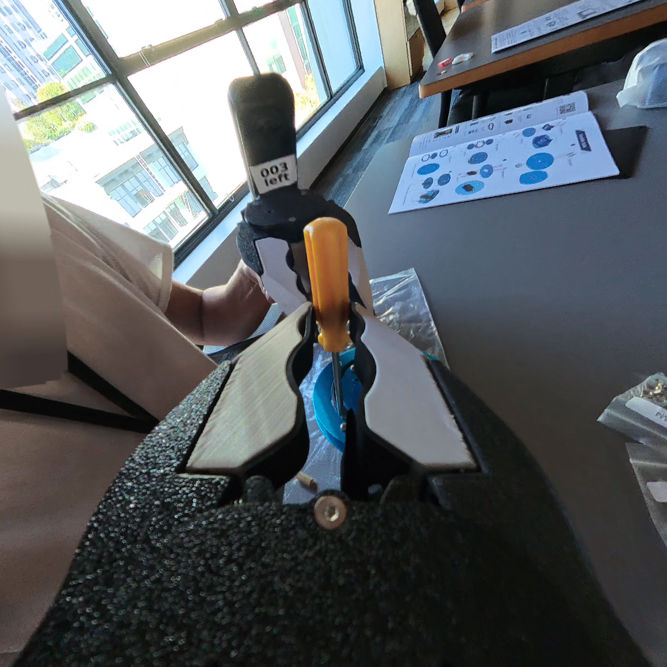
From the camera's point of view, which is nearer: the spot at <296, 44> or the spot at <37, 13>? Answer: the spot at <37, 13>
Estimate depth: the spot at <592, 209>. Answer in feet. Round it. Answer: 1 ft
The spot at <269, 8> nearer to the lens than the spot at <47, 32>? Answer yes or no. Answer: no
the spot at <325, 22> or the spot at <488, 411> nearer to camera Answer: the spot at <488, 411>
distance the spot at <37, 13> and the spot at <325, 22>
Answer in feet. Round it. Answer: 10 ft
I want to know how far the spot at <47, 32> is from the spot at <296, 44>. Answer in feet. Round it. Answer: 7 ft
Could you work out the distance between the spot at <488, 411> and the spot at <269, 8>? Answer in feet. Round it. Answer: 12 ft
